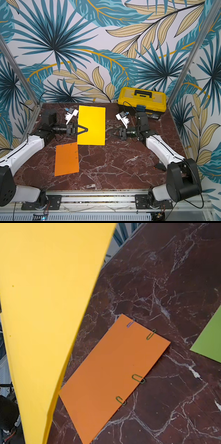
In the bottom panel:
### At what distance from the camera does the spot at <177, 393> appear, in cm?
35.6 cm

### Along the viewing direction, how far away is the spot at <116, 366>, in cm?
44.8 cm

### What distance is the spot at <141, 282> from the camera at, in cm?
53.8 cm

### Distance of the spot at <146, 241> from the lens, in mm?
613 mm

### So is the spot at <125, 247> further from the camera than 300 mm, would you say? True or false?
true

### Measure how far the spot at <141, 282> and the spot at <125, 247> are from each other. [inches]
6.6 in

